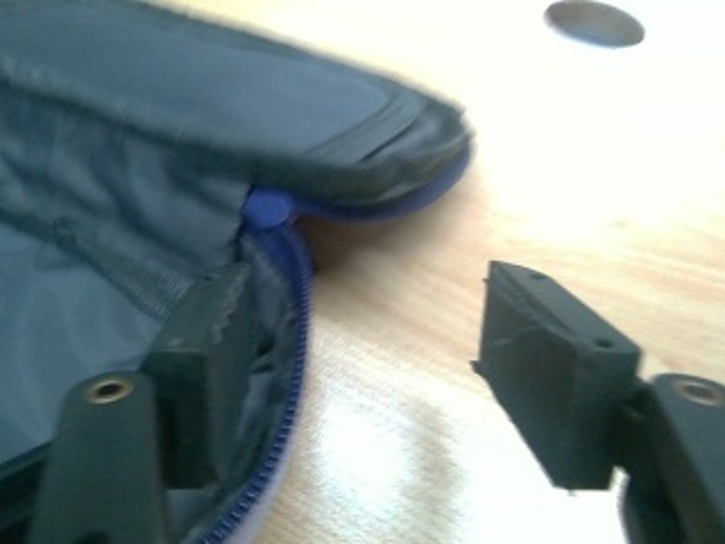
From the lens, the surface at (635, 459) is about 0.070 m away.
The image puts the surface at (155, 354) at a depth of 0.068 m.
The distance from the camera to the surface at (116, 37) is 0.189 m.
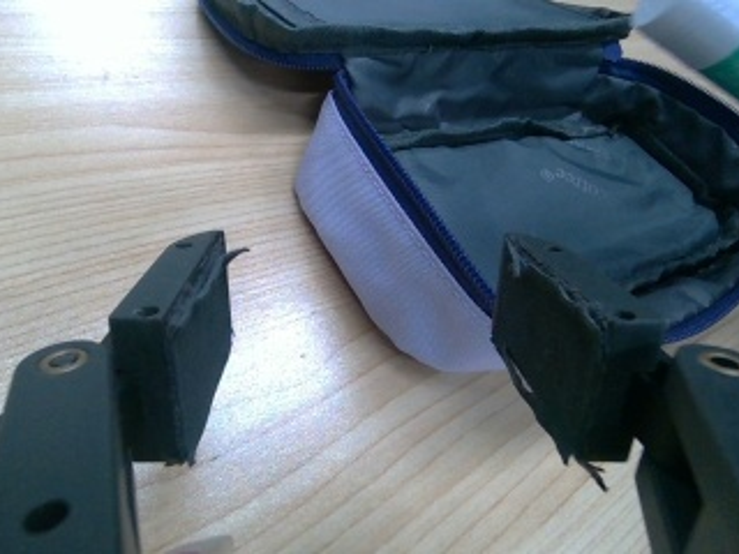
From the lens, the surface at (539, 490) is about 0.158 m away.
The image puts the surface at (675, 153) at a depth of 0.278 m.
The distance from the camera to the surface at (340, 197) is 0.162 m.
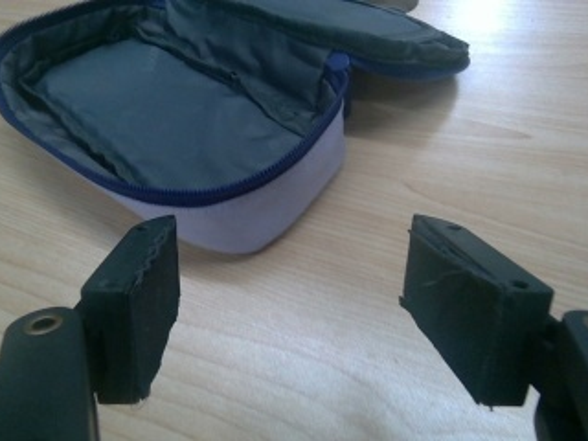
From the lens, the surface at (392, 309) is about 0.167 m away.
The image puts the surface at (550, 26) at a depth of 0.280 m.
The distance from the camera to the surface at (168, 177) is 0.201 m.
